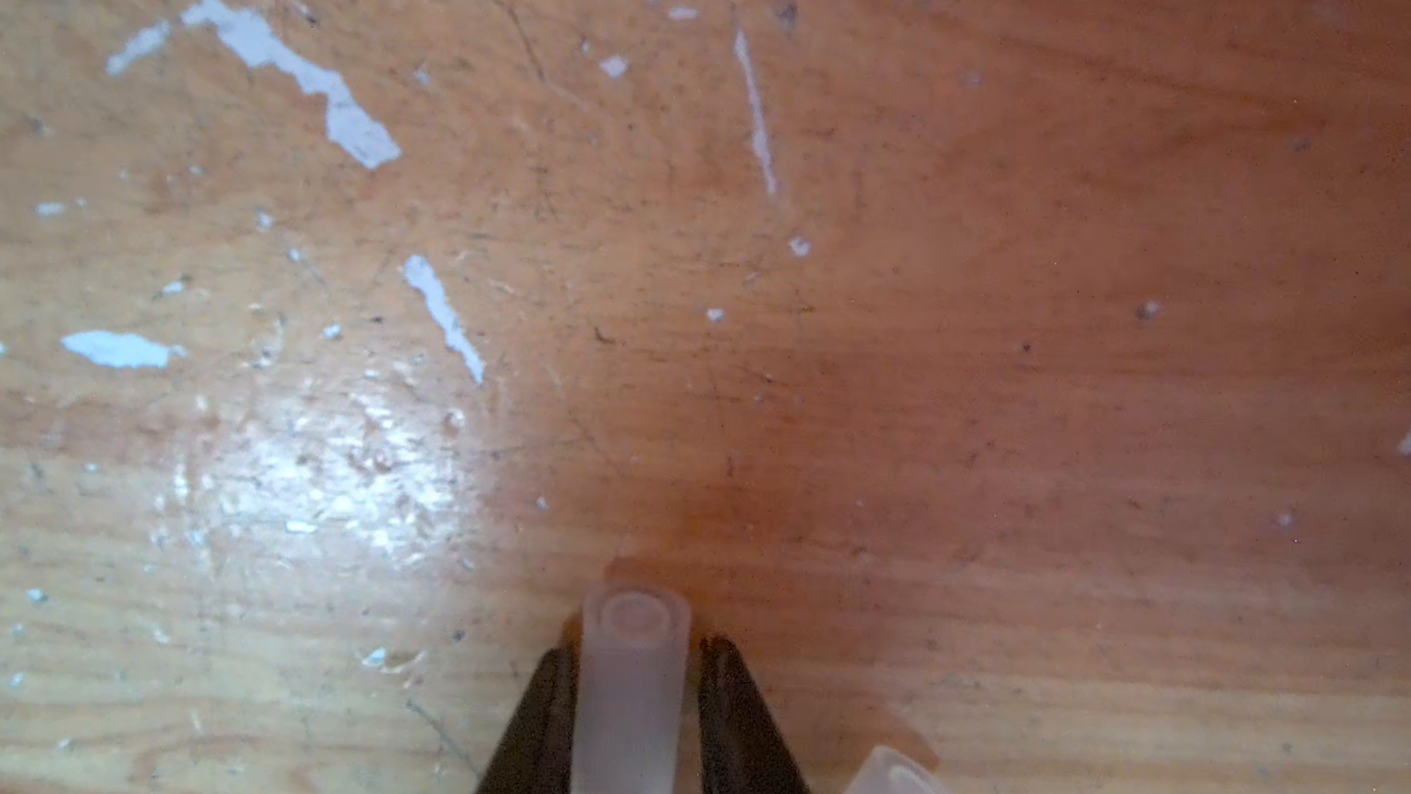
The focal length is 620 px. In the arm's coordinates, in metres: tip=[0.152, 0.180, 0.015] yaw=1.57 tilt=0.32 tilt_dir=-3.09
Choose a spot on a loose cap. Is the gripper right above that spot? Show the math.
Loose cap: pixel (630, 733)
Where the gripper would land: (634, 674)
Error right in the picture: about 0.000 m
Error up in the picture: about -0.007 m
Picture right, in the arm's axes = (cos(yaw), sin(yaw)) = (cos(1.57), sin(1.57)) = (0.001, 1.000)
Picture up, in the arm's axes = (-sin(yaw), cos(yaw)) = (-1.000, 0.001)
Move = error right * picture right + error up * picture up = 0.000 * (0.001, 1.000) + (-0.007) * (-1.000, 0.001) = (0.007, 0.000) m
Goal = tip + move = (0.152, 0.180) + (0.007, 0.000) = (0.159, 0.180) m
Distance to move = sqrt(0.007^2 + 0.000^2) = 0.007 m
Lined up (within 0.02 m)? 0.007 < 0.02, so yes
